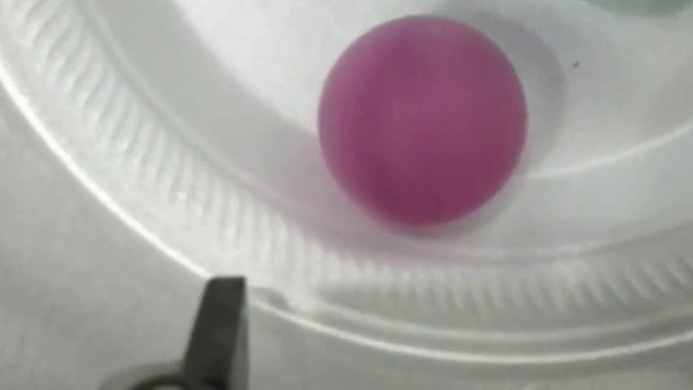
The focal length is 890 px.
Grasp planning: width of the pink ball?
Answer: approximately 4.0 cm
What distance separates the white plate seen at (100, 57) from the pink ball seen at (424, 122)?
Answer: approximately 6.9 cm
Estimate the camera's range to the white plate.
Answer: approximately 18.2 cm
